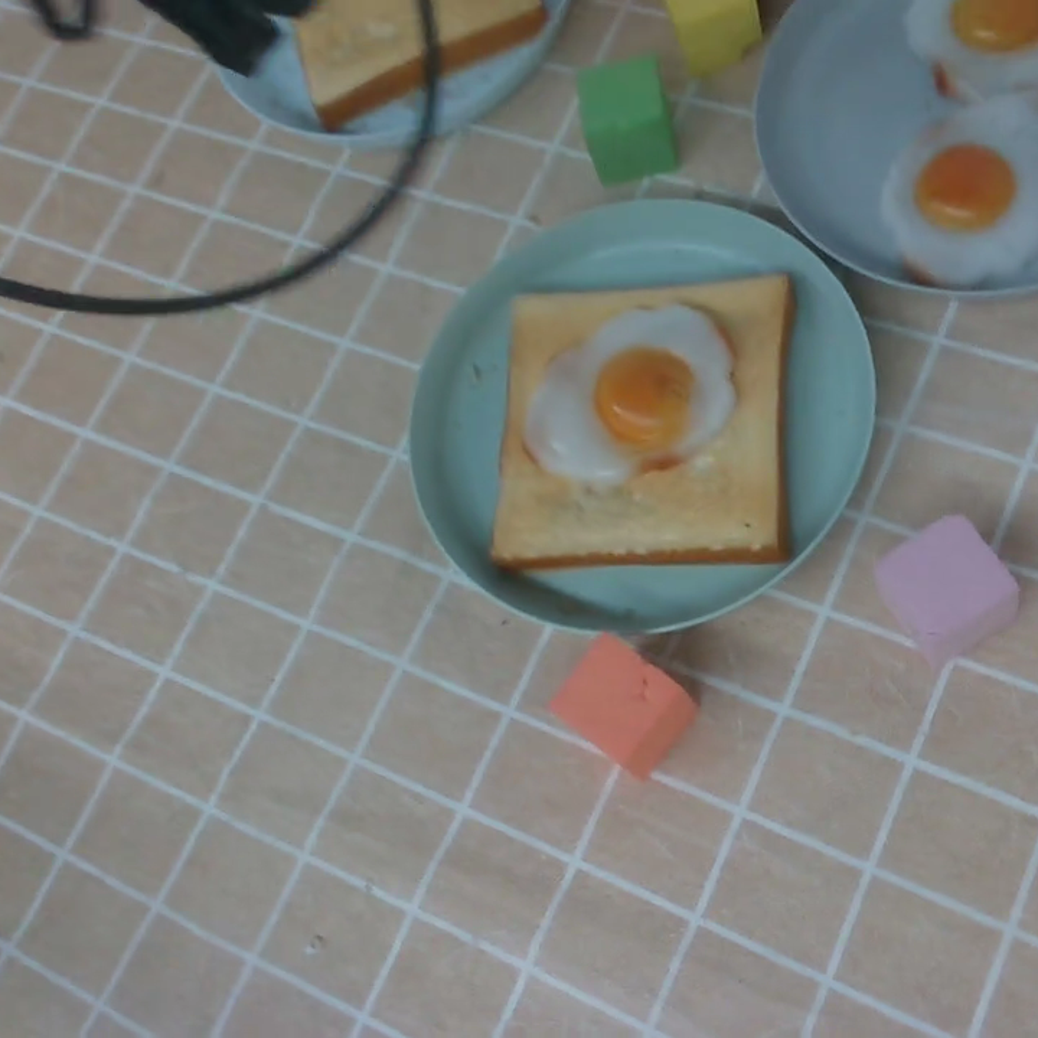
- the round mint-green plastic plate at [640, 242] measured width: 186 mm.
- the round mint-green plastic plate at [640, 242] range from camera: 550 mm.
